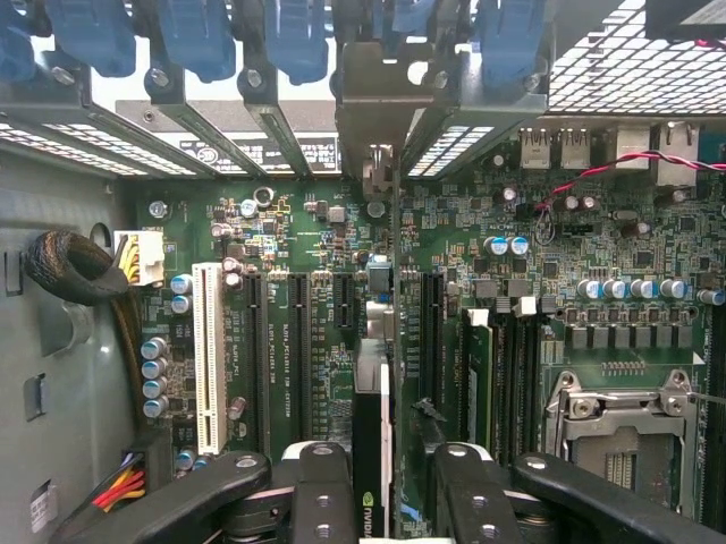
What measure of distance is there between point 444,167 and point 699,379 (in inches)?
6.67

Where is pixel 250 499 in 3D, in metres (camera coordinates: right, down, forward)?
(-0.023, 0.045, 0.090)

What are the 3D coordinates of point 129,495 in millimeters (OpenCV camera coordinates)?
(-95, 90, 181)

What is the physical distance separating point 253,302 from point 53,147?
95 mm

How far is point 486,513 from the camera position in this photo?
80 mm

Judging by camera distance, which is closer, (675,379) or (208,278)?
(208,278)

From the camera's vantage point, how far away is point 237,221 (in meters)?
0.207

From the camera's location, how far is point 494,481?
0.096m

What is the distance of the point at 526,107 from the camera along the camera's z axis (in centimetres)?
10.0

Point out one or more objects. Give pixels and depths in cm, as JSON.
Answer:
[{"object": "gpu", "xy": [369, 455], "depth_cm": 13.3}, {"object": "processor socket", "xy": [618, 426], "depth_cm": 21.5}, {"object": "motherboard", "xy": [306, 227], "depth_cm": 20.8}]

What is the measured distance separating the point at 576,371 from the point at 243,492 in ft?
0.590

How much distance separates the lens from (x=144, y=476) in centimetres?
19.0

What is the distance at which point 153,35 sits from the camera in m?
0.090

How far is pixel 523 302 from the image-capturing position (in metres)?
0.194

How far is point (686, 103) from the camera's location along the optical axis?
16.1 cm

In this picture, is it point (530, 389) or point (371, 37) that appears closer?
point (371, 37)

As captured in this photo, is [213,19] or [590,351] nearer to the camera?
[213,19]

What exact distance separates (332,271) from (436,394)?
0.075m
